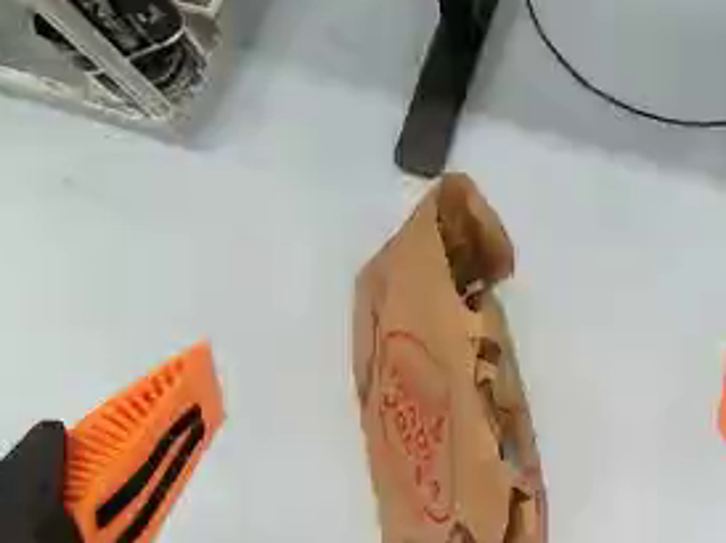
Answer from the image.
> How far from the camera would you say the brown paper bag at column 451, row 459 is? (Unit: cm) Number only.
52.1
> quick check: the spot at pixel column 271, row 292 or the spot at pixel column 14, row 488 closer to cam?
spot at pixel column 14, row 488
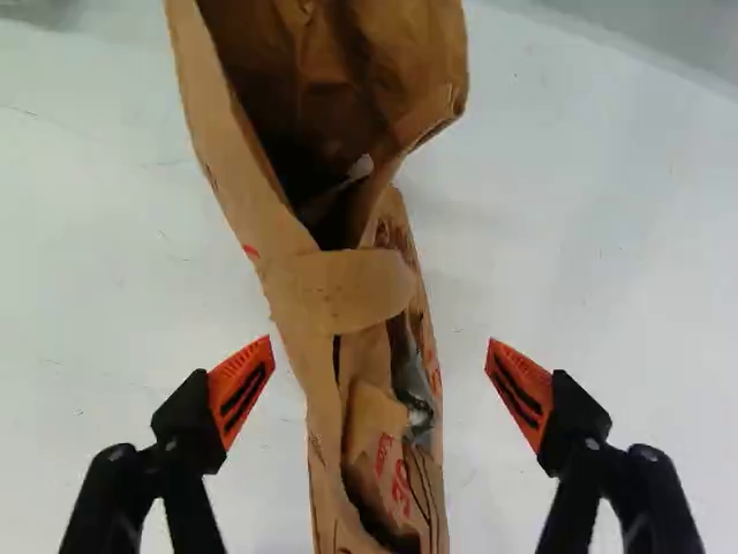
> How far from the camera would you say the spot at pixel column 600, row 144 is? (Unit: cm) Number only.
33.7
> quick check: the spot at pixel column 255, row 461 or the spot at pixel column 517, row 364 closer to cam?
spot at pixel column 517, row 364
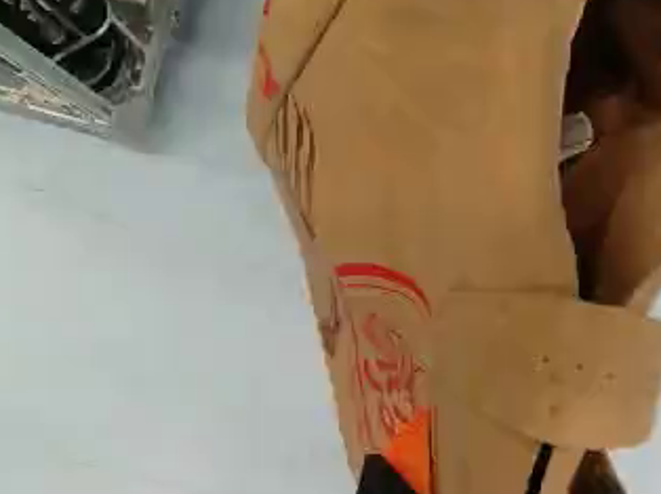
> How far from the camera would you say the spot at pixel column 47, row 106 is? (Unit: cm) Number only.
79.6
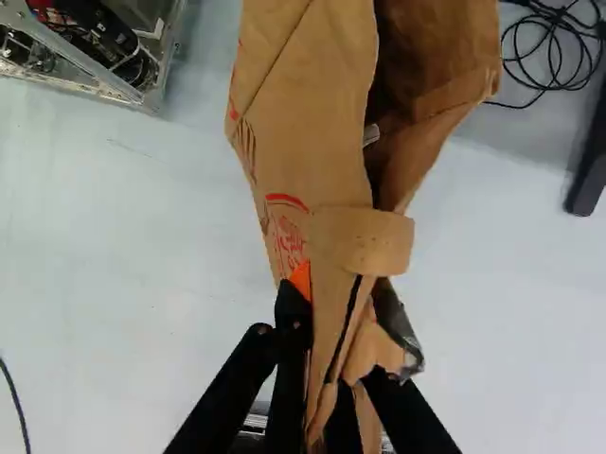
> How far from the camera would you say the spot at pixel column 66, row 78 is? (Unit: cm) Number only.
53.8
